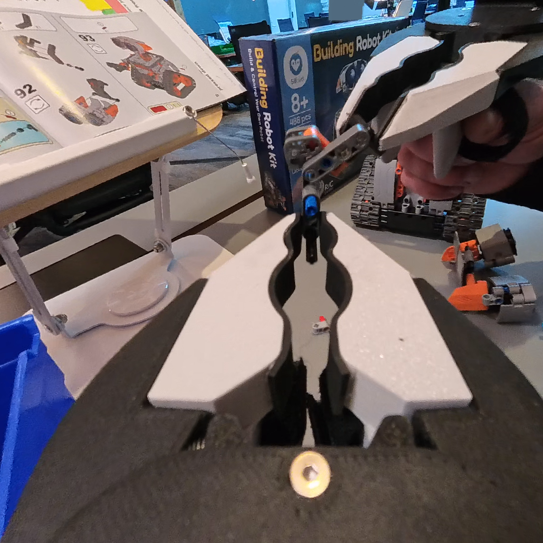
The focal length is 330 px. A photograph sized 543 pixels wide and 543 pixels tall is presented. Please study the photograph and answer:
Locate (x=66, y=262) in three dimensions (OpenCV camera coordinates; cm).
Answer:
(-27.2, -1.7, 48.5)

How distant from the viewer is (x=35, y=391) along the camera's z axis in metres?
0.200

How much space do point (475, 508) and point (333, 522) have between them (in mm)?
20

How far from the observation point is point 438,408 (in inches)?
2.39

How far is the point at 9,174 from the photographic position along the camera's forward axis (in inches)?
8.47

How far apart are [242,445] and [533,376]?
269 mm

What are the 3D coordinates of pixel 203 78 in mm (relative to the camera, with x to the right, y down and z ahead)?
(-73, -217, 359)

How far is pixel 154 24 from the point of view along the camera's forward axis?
0.355m

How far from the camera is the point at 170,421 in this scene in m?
0.065

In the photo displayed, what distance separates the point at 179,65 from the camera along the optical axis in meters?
0.349

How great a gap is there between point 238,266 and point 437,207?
1.043 ft

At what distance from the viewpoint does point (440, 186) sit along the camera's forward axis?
0.220 meters

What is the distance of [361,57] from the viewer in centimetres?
43.9

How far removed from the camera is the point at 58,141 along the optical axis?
25.0 cm

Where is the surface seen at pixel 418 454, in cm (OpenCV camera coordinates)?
(2.4, 2.9, 5.1)

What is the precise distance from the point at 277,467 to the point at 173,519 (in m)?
0.015

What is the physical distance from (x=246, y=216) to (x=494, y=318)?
14.00 inches

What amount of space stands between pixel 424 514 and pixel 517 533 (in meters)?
0.012
